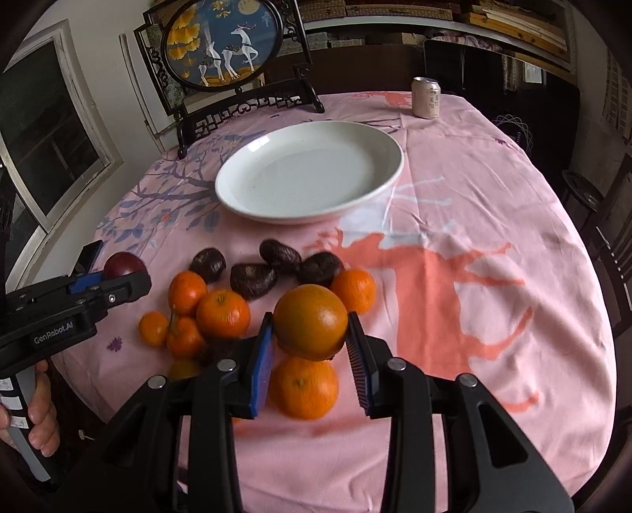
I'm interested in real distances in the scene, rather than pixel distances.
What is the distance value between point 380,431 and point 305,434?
5.0cm

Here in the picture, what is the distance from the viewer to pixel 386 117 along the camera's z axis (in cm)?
43.9

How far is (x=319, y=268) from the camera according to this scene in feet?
0.66

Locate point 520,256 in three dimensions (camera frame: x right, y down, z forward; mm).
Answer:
(211, -2, 181)

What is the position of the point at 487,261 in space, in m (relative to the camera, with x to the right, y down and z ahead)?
(0.162, 0.003, 0.184)

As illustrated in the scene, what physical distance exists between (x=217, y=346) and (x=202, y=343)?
0.100ft

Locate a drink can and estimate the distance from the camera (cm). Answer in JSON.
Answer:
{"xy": [425, 98], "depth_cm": 38.8}

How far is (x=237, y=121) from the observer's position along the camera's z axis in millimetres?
595

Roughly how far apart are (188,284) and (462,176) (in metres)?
0.35

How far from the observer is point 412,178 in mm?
286

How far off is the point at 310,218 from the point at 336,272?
0.07m

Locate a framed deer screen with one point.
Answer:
(221, 43)

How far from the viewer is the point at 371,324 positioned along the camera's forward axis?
0.18 m

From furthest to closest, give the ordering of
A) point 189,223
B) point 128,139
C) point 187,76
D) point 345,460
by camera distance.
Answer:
point 128,139
point 187,76
point 189,223
point 345,460

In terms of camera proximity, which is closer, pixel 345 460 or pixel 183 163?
pixel 345 460

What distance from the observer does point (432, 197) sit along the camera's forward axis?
258mm

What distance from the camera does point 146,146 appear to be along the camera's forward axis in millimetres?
1150

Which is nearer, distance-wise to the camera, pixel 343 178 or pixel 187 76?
pixel 343 178

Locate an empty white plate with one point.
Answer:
[379,186]

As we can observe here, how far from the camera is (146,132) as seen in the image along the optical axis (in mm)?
1115
